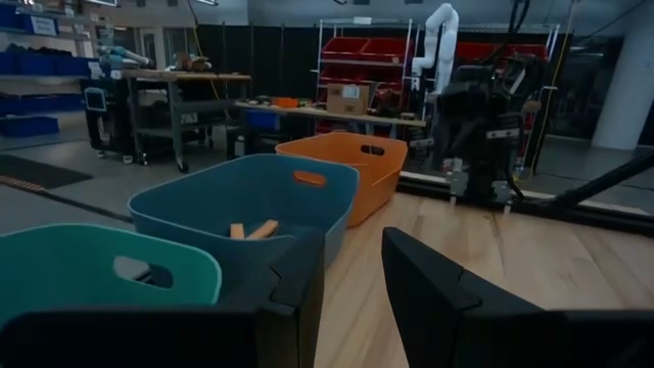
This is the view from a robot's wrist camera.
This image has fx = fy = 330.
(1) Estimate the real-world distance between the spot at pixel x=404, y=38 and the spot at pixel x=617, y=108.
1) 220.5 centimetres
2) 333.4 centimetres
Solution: 2
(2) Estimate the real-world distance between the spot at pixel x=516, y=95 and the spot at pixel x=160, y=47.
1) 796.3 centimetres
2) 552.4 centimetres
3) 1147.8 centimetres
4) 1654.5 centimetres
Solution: 2
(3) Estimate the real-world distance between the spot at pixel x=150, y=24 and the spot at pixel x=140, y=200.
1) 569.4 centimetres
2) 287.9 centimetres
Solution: 1
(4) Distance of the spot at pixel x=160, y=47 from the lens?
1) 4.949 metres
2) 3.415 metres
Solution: 1
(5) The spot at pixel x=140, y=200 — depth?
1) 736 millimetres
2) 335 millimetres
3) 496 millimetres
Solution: 2
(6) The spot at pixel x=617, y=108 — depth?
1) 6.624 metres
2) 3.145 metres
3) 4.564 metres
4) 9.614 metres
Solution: 3
